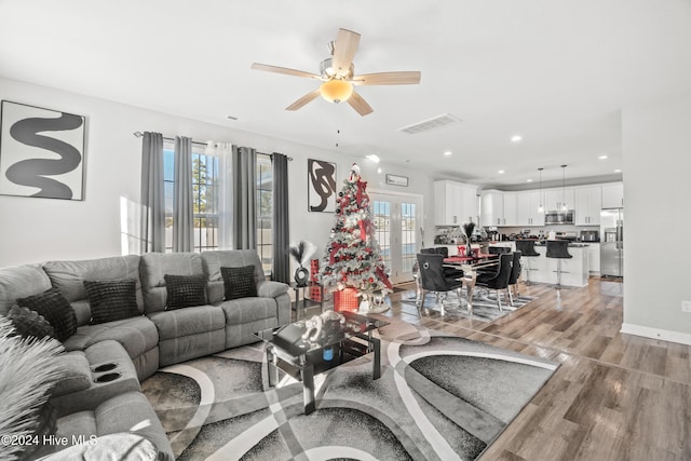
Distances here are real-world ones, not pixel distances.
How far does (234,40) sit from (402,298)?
15.1ft

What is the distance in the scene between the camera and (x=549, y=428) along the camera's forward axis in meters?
2.04

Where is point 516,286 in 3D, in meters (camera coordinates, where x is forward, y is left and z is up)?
(5.68, -3.12, -1.02)

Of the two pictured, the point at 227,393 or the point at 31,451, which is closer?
the point at 31,451

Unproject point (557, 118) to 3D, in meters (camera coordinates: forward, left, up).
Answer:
(4.05, -2.76, 1.46)

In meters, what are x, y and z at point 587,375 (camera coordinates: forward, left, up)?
(2.72, -2.12, -1.26)

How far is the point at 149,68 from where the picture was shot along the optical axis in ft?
9.24

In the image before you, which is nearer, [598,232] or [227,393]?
[227,393]

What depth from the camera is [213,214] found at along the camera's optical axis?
420cm

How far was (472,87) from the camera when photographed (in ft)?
10.4

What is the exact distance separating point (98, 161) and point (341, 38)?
309 centimetres

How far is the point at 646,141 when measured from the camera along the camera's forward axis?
11.8 ft

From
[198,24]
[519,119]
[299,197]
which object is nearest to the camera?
[198,24]

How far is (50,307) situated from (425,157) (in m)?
5.79

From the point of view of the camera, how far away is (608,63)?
2.73 m

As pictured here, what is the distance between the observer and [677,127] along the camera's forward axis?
3.41m

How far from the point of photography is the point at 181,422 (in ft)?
6.89

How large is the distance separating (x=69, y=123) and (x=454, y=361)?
4598 millimetres

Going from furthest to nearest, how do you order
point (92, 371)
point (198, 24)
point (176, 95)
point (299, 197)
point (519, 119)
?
point (299, 197), point (519, 119), point (176, 95), point (198, 24), point (92, 371)

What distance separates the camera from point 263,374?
277 cm

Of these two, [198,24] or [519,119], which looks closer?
[198,24]

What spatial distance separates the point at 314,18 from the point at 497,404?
10.0 feet

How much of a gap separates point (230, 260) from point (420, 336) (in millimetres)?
2459
